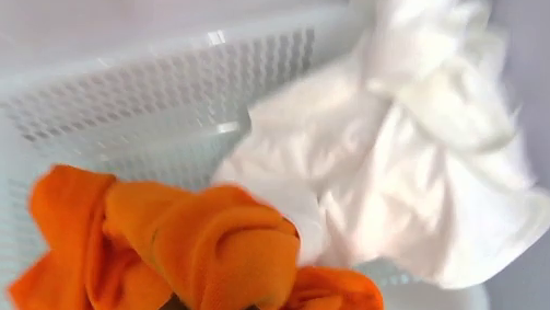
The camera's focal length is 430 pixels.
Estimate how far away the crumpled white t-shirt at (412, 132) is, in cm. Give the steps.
Physical size ≈ 16.6 cm
Edges: (331, 63), (538, 239)
Size in the image = √((538 - 331)² + (239 - 63)²) = 272 px
Depth = focal length · physical size / size in the image = 430 · 16.6 / 272 = 26.2 cm
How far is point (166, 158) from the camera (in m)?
0.387
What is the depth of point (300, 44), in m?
0.312
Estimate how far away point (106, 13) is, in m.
0.270
